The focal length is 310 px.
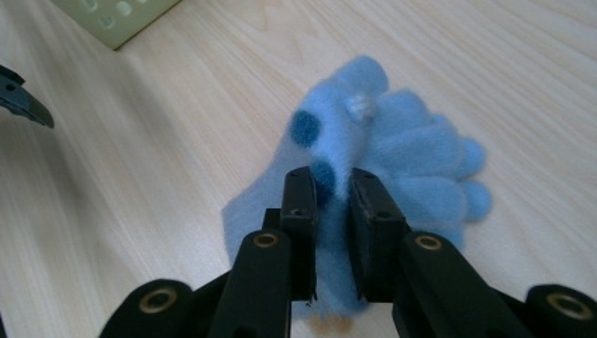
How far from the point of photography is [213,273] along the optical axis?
0.17m

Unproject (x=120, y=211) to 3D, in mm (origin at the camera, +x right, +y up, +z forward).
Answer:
(-111, -27, 190)

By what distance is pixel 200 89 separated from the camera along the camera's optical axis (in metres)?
0.21

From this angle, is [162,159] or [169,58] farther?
[169,58]

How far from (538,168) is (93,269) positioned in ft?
0.83

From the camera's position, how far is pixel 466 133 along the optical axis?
0.549 feet

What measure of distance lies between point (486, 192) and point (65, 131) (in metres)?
0.27

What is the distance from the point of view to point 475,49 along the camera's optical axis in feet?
0.60

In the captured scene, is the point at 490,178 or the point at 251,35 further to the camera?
the point at 251,35

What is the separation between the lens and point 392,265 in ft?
0.23

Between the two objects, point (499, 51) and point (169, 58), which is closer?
point (499, 51)

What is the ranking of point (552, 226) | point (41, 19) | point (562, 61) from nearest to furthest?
point (552, 226)
point (562, 61)
point (41, 19)

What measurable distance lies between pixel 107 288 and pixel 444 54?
9.53 inches

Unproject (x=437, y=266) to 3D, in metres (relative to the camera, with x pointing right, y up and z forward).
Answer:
(0.027, -0.019, 0.060)

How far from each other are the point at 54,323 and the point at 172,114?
5.52 inches

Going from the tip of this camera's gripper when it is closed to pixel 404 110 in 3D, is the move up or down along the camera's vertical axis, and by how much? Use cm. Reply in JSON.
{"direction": "up", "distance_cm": 3.6}

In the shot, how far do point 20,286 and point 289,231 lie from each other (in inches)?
8.24

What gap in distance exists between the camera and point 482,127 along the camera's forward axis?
167 millimetres

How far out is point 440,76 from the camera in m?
0.18

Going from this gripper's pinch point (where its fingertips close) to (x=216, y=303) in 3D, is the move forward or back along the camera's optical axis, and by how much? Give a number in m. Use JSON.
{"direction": "back", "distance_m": 0.050}

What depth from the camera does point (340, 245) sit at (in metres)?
0.09

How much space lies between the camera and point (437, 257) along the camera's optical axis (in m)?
0.06

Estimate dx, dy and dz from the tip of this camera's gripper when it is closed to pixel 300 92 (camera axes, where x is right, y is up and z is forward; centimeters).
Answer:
(-0.7, 5.5, 8.1)

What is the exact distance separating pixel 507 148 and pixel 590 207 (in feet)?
0.14

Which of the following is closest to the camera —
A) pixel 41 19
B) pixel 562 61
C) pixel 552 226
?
pixel 552 226

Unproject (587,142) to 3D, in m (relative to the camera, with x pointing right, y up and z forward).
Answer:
(0.147, 0.013, 0.155)

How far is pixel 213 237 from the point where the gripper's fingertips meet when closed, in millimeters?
90
